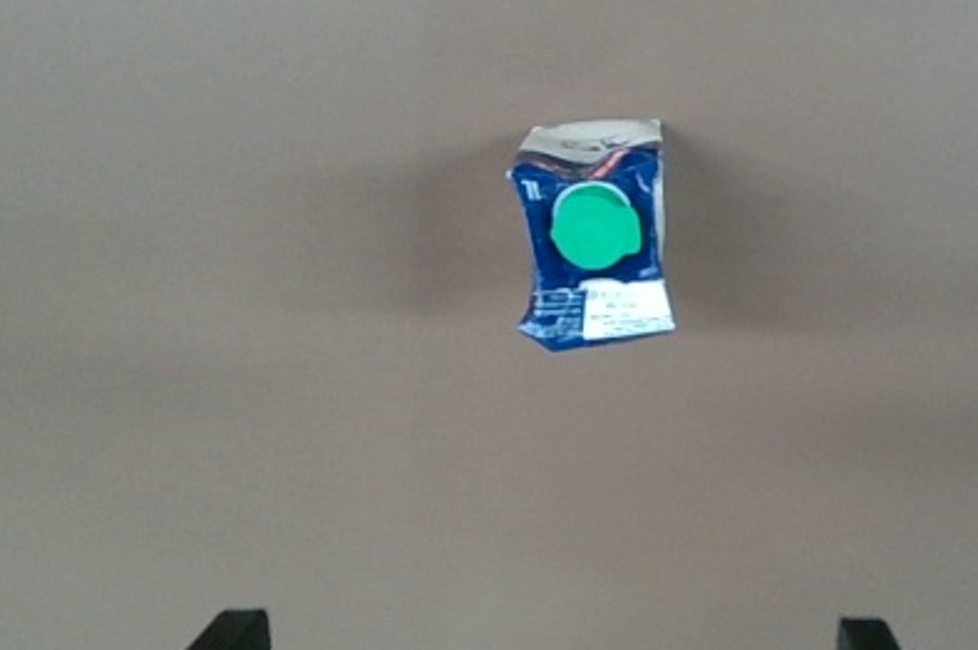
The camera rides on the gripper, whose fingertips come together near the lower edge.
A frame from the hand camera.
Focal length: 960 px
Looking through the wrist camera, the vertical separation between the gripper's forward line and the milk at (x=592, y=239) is 55 mm up.
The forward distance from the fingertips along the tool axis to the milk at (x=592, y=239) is 219 mm.
